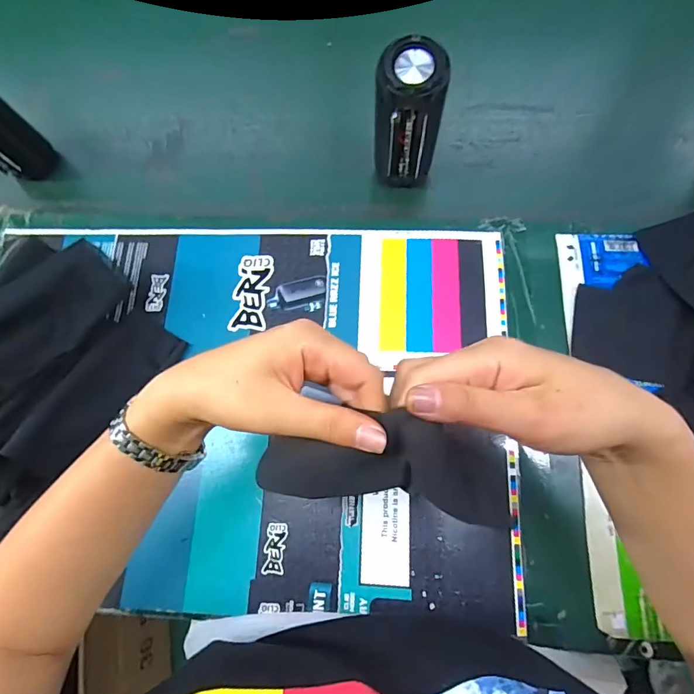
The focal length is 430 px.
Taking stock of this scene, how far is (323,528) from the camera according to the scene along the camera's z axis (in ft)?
1.254

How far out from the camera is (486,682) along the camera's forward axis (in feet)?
0.692

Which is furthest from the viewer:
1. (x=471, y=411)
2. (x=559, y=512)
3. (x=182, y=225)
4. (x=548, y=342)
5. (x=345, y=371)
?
(x=182, y=225)

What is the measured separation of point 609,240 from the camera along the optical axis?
44.4 centimetres

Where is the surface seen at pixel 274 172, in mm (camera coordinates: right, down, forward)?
(-84, -203, 498)

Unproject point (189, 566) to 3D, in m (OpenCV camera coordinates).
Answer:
(-0.141, 0.196, 0.381)

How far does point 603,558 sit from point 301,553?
0.847 feet

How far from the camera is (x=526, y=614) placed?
354mm

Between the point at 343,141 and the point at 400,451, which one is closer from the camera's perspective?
the point at 400,451

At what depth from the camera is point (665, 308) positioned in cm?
40.6

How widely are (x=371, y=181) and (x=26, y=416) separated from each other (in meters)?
0.414

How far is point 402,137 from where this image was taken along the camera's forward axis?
413 mm

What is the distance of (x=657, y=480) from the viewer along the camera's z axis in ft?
0.759

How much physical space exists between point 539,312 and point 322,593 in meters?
0.332

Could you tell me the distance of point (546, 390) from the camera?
21.1cm

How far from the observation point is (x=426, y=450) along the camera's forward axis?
0.734 feet

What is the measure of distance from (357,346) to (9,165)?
17.69 inches

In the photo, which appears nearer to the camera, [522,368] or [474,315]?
[522,368]

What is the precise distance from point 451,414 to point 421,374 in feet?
0.088

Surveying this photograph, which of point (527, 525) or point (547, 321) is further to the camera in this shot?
point (547, 321)

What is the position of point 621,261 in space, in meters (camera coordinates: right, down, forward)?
(0.276, -0.086, 0.430)

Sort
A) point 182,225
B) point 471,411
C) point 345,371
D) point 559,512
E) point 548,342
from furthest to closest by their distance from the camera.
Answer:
point 182,225
point 548,342
point 559,512
point 345,371
point 471,411

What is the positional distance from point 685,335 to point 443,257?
0.233m
